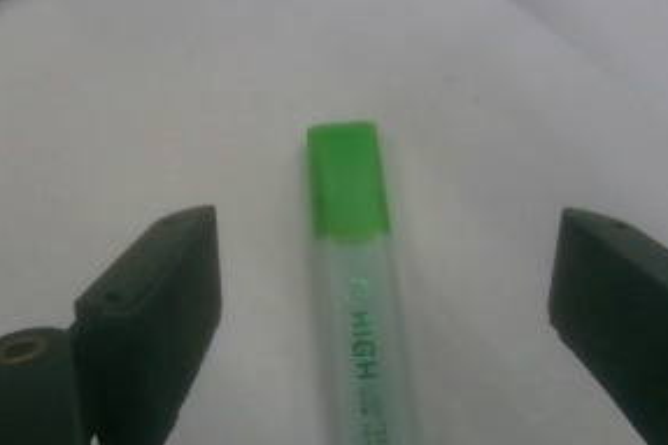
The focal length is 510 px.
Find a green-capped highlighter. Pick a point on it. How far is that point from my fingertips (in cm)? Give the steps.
Where the fingertips would meet: pixel (379, 242), depth ≈ 11.2 cm
Green-capped highlighter: pixel (375, 432), depth ≈ 13.1 cm
Ahead = object depth - fingertip depth = 13.1 - 11.2 = 1.9 cm
Right of the fingertips ≈ 0.1 cm
Down from the fingertips ≈ 5.1 cm
Distance = sqrt(ahead^2 + right^2 + down^2) = sqrt(1.9^2 + 0.1^2 + 5.1^2) = 5.4 cm
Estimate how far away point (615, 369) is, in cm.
8.2
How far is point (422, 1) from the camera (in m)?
0.201
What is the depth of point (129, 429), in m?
0.069
